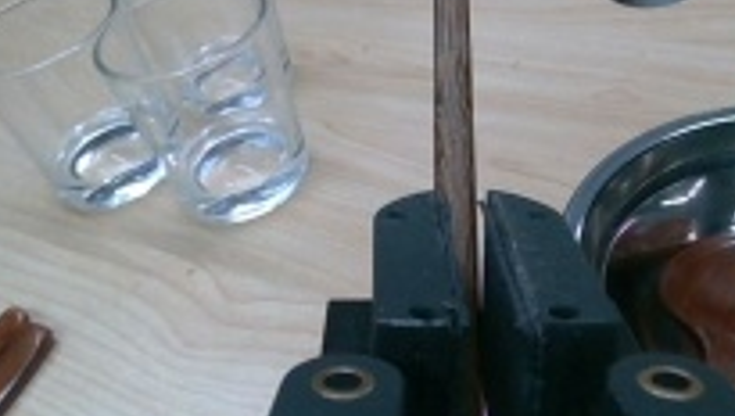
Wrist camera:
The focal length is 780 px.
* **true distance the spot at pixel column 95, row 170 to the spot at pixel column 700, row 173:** 26.6 cm
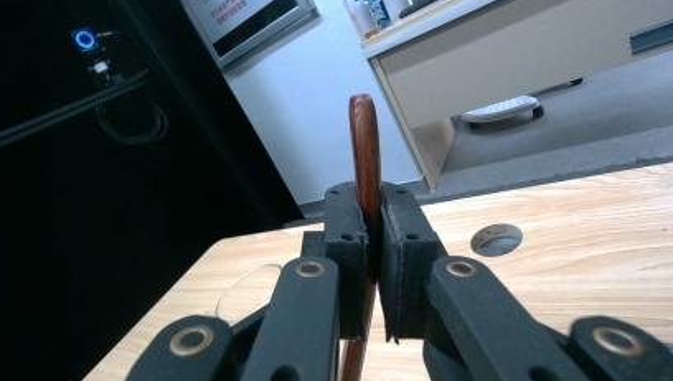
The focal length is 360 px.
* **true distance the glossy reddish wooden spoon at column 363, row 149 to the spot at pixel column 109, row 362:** 60.8 cm
